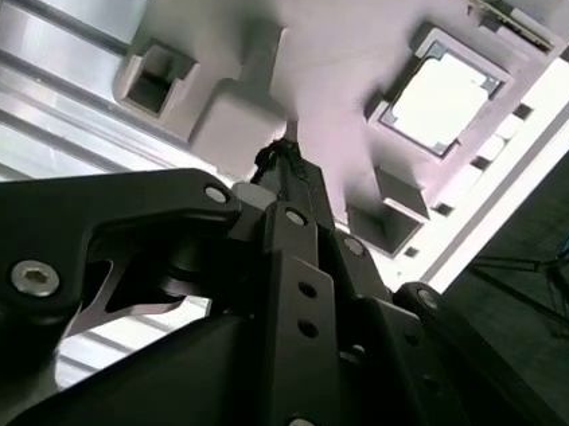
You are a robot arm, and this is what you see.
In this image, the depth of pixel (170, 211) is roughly 10.3 cm.
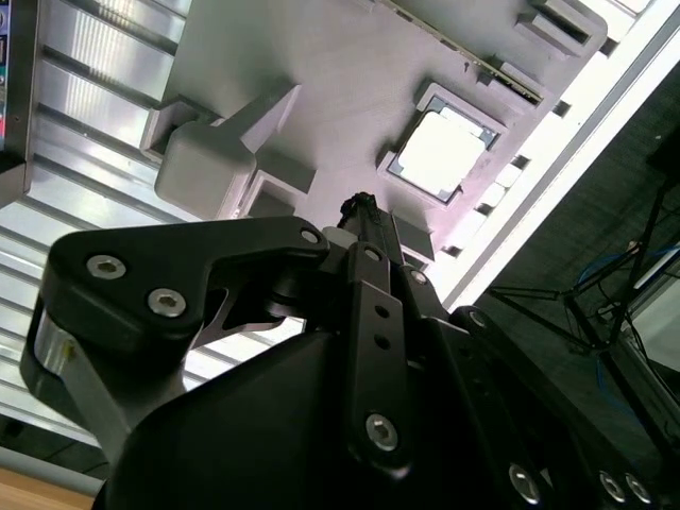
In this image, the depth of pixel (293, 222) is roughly 12.0 cm.
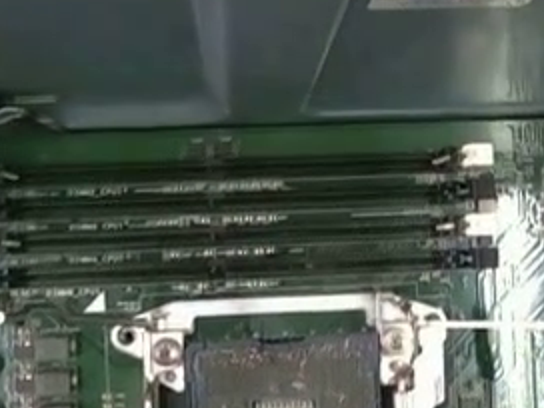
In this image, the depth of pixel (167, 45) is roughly 16.7 cm.
